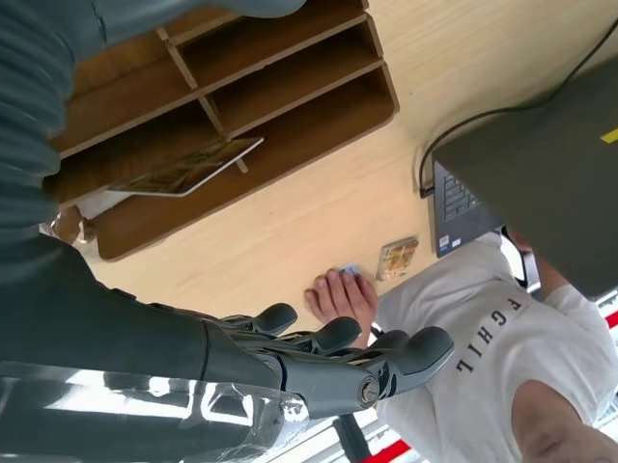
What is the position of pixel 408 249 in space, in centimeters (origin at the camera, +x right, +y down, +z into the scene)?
(15.8, 2.8, 64.6)

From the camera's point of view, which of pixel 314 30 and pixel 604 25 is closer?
pixel 314 30

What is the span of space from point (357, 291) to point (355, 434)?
3.272 meters

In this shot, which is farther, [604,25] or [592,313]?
[592,313]

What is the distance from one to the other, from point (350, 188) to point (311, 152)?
25.2cm

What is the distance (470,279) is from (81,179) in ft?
2.854

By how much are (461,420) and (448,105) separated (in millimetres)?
627

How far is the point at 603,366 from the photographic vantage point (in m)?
0.789

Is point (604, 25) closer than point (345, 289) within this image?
Yes

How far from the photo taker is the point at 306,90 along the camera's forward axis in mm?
242

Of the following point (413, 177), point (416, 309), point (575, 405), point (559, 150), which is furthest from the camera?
point (416, 309)

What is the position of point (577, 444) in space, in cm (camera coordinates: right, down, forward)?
(44.4, 35.2, 64.6)

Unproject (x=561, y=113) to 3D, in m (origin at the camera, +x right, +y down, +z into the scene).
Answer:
(0.299, -0.140, 0.471)

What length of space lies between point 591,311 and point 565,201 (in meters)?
0.621

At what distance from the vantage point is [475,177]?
0.442 metres

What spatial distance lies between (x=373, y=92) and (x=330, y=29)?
0.049 m

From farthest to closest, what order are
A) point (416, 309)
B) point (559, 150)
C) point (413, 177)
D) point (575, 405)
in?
point (416, 309) → point (575, 405) → point (413, 177) → point (559, 150)

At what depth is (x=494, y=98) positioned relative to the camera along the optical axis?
1.584 feet

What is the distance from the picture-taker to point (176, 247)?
1.487 feet

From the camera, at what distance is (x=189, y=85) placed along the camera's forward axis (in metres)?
0.222

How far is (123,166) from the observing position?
0.240 meters

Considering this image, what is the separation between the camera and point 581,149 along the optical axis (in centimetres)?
42.1

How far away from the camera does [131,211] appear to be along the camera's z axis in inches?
10.28
